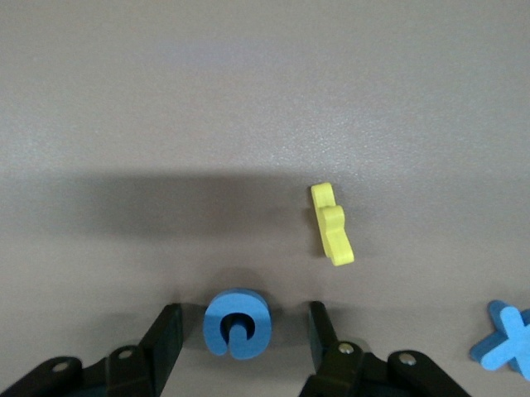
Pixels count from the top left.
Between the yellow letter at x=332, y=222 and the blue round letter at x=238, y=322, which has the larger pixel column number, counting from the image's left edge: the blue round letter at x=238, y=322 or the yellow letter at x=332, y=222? The yellow letter
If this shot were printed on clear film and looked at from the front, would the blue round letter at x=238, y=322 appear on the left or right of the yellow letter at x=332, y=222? Left
